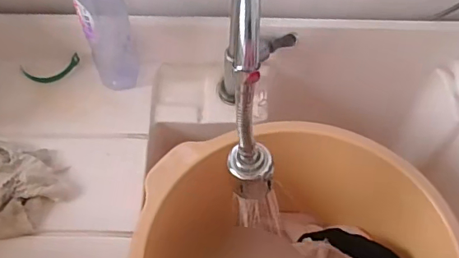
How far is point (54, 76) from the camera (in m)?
0.647
